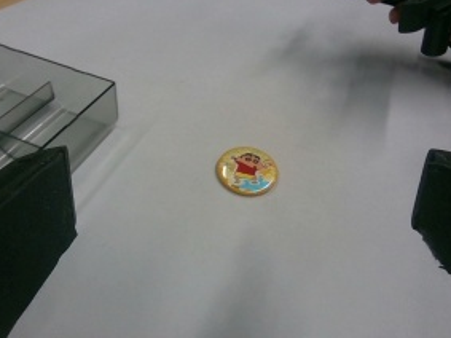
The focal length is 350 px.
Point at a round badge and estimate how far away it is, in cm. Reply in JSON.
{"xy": [246, 169], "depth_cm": 24.9}
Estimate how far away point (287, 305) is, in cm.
18.9
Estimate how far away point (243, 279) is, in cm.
19.7
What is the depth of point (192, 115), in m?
0.29
